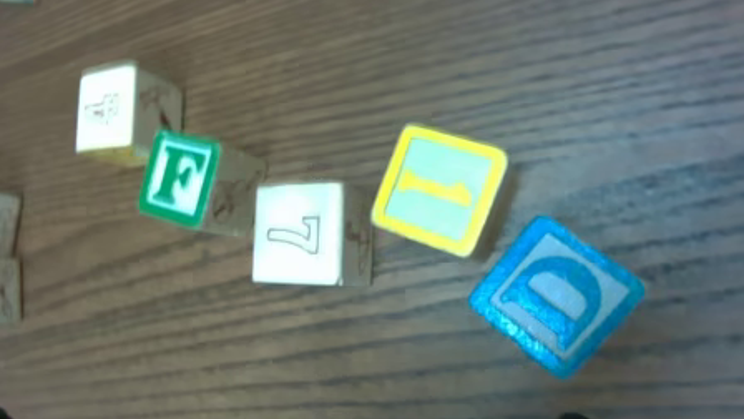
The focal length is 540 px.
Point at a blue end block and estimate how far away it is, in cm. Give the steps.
Location: (558, 295)
Edge pixels: (518, 343), (594, 249)
Size in the image = sqrt((594 - 518)^2 + (343 - 249)^2) = 121 px
Real size: about 2.9 cm
Distance from the camera = focal length * real size / size in the image = 540 * 2.9 / 121 = 12.9 cm
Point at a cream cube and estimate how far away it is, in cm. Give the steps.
Location: (311, 215)
Edge pixels: (254, 234), (371, 234)
Size in the image = 371 - 254 = 117 px
Real size: about 3.7 cm
Distance from the camera = focal length * real size / size in the image = 540 * 3.7 / 117 = 17.1 cm
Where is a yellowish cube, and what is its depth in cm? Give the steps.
Location: (440, 185)
Edge pixels: (419, 242), (459, 136)
Size in the image = sqrt((459 - 419)^2 + (242 - 136)^2) = 113 px
Real size: about 3.0 cm
Distance from the camera = focal length * real size / size in the image = 540 * 3.0 / 113 = 14.3 cm
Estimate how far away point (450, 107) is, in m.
0.176
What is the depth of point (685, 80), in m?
0.146
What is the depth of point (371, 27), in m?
0.191
